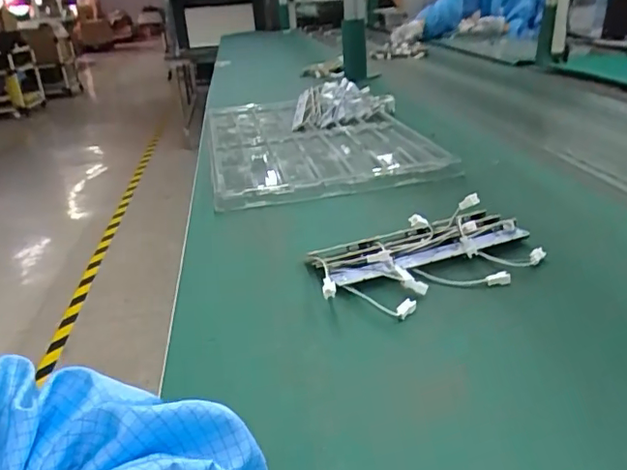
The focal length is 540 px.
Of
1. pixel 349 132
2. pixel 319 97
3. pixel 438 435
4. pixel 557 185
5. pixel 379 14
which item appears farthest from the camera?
pixel 379 14

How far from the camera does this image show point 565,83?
114.2 centimetres

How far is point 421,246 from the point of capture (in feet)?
1.646

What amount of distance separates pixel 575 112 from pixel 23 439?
1.019 meters

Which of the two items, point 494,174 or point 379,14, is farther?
point 379,14

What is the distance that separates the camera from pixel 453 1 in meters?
2.064

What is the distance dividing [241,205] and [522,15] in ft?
5.828

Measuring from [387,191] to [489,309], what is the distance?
0.270 metres

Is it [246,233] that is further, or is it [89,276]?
[89,276]

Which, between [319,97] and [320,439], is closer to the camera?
[320,439]

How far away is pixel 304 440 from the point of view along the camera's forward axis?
32.9 centimetres

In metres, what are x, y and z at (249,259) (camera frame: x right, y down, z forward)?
(-0.086, 0.033, 0.721)

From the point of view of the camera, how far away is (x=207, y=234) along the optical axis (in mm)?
691

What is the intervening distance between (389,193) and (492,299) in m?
0.258

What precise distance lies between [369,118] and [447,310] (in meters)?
0.614

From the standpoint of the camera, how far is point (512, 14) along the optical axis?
207.5 centimetres

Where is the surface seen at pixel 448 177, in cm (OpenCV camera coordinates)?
(17.0, -7.2, 68.1)

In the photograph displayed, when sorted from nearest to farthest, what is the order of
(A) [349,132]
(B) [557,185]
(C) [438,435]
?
(C) [438,435]
(B) [557,185]
(A) [349,132]

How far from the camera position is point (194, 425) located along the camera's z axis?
0.230 meters

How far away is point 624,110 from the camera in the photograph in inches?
37.72

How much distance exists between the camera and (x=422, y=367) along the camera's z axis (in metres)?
0.376

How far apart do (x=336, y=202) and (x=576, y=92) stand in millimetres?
688

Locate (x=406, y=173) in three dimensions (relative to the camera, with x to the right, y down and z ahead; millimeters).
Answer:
(120, -79, 695)
